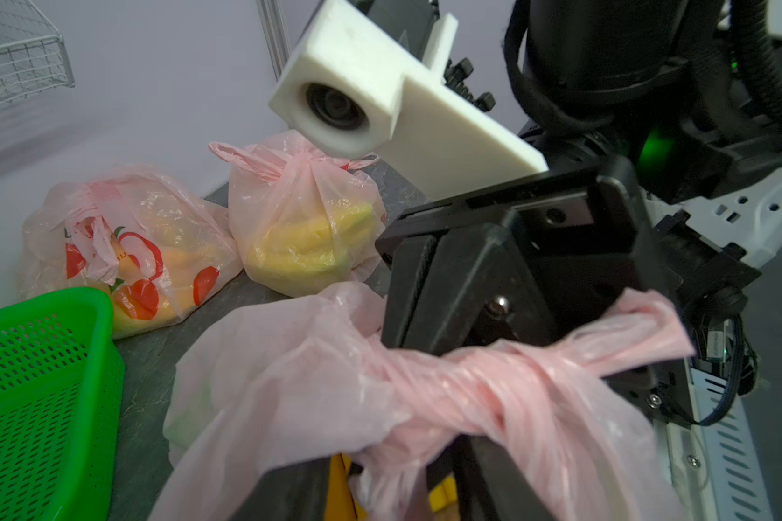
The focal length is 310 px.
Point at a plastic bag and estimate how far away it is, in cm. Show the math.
Location: (307, 216)
Edges: (229, 225), (378, 193)
Apparent size = sqrt((378 - 229)**2 + (225 - 193)**2) = 152 px
True size ~ 20.6 cm
Distance = focal length * true size / apparent size = 310 * 20.6 / 152 = 42.0 cm
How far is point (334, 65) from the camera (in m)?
0.069
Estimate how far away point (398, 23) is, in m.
0.085
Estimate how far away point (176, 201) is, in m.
0.427
